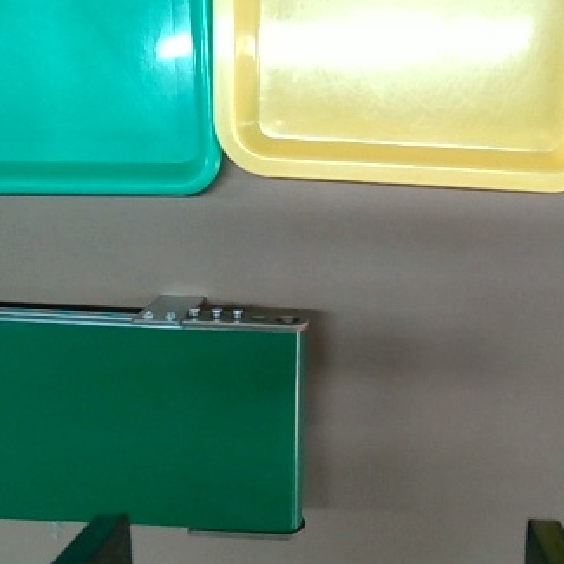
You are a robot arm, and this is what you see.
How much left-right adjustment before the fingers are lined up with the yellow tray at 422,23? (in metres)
0.043 metres right

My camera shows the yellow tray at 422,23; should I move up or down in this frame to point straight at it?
up

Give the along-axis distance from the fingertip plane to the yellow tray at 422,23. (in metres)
roughly 0.316 metres

